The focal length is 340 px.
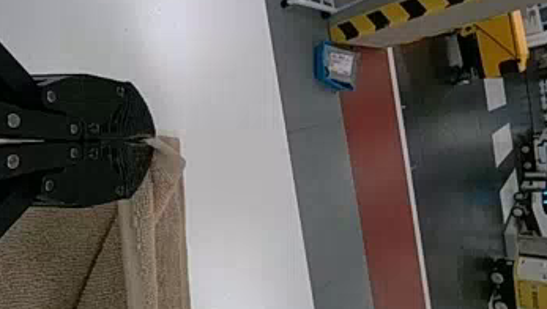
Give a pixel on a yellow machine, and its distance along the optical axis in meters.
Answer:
[503,40], 3.583 meters

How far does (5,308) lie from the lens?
0.21m

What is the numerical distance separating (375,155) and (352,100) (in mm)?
465

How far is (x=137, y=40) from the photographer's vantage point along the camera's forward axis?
28.6 cm

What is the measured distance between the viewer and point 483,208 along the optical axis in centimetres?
472.9

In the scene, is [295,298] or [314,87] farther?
[314,87]

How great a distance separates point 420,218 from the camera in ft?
9.82

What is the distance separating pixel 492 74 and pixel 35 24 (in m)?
4.50

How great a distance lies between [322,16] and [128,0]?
75.97 inches

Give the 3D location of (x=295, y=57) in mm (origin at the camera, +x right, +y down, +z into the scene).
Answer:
(117, -521, 1812)

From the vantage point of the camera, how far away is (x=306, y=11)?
1.92 meters

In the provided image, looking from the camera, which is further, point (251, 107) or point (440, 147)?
point (440, 147)

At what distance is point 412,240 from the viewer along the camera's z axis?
2.83 m

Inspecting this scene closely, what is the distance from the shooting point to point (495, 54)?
3680 millimetres

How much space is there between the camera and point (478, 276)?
4226 mm

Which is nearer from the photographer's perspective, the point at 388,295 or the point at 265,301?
the point at 265,301

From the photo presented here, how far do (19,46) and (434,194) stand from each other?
11.701 ft

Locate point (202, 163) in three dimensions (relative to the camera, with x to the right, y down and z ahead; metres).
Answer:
(-0.068, 0.008, 0.326)
